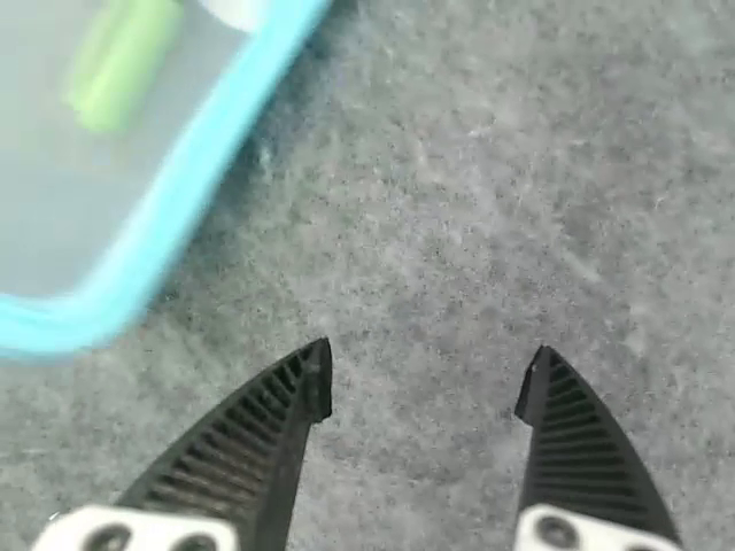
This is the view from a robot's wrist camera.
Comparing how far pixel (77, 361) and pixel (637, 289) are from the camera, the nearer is pixel (77, 361).
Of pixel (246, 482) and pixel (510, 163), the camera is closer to pixel (246, 482).
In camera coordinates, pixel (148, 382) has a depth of 6.2 in.
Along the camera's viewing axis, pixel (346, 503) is 6.6 in out.
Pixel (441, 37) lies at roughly 6.9 in from the camera.
